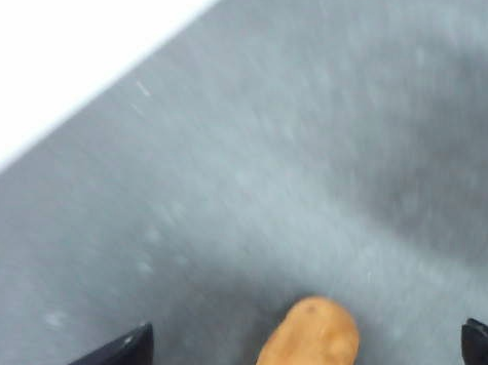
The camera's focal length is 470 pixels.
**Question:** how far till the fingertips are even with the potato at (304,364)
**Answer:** About 12.9 cm along the axis.

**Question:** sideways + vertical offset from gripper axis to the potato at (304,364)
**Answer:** It's 0.3 cm to the left and 10.0 cm down.

